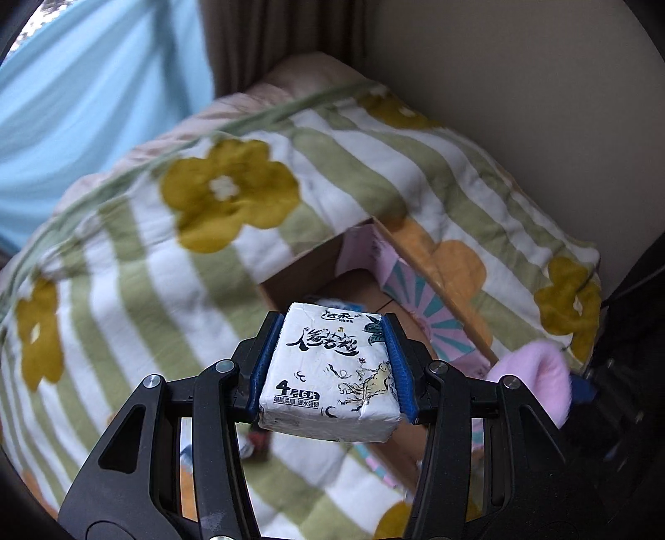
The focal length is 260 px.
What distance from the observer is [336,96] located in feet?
2.005

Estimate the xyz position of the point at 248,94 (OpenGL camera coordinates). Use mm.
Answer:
(-247, 466, -604)

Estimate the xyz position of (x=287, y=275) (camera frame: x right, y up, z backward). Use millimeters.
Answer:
(-58, -24, -316)

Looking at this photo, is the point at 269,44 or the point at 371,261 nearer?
the point at 371,261

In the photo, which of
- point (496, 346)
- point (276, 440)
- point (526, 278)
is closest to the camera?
point (276, 440)

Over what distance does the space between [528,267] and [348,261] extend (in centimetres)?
37.7

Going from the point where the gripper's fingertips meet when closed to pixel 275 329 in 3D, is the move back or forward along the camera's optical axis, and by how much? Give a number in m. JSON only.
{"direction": "back", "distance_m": 0.028}

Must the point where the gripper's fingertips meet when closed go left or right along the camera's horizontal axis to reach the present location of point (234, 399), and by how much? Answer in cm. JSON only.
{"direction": "left", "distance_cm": 3.1}

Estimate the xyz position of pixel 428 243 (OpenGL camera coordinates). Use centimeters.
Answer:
(16.5, 2.2, -43.2)

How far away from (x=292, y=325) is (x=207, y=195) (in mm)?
396

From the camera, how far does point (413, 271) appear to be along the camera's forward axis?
31.1cm

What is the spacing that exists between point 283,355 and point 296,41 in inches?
36.54

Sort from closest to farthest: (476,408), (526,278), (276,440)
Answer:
1. (476,408)
2. (276,440)
3. (526,278)

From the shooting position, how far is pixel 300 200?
0.424m

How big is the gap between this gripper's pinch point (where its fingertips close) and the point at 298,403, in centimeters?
6.3

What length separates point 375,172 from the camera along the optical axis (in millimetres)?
439

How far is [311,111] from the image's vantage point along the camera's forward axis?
57.9 cm

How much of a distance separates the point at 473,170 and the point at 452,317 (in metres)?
0.373

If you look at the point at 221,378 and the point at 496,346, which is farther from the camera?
the point at 496,346

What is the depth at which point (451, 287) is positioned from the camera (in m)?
0.406

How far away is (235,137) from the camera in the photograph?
1.596 feet

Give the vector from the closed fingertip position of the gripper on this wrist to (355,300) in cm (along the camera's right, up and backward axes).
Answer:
(3.2, -3.2, -25.2)

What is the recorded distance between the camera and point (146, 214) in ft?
1.223

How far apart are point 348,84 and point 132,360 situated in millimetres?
812

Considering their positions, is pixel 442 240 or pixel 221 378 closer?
pixel 221 378

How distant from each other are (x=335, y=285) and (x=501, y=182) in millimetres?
468

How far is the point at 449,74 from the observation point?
574 mm
